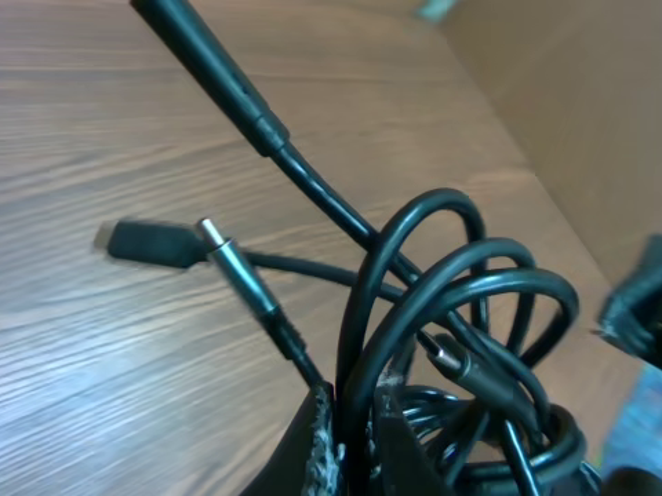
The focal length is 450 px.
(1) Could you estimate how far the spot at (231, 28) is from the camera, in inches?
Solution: approximately 23.1 inches
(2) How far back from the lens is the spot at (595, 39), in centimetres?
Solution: approximately 74.2 centimetres
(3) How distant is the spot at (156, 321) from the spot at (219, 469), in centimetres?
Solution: approximately 12.5 centimetres
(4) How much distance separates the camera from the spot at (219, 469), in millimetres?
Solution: approximately 344 millimetres
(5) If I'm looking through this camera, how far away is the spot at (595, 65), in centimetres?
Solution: approximately 75.1 centimetres
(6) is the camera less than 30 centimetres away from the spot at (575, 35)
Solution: no
